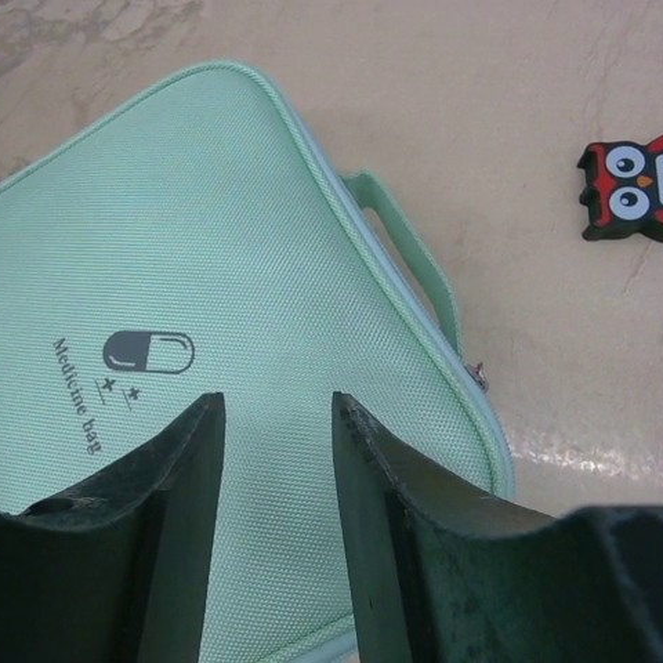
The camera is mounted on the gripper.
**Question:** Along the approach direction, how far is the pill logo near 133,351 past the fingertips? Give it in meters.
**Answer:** ~0.055 m

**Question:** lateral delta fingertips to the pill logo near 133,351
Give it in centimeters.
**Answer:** left 5.8 cm

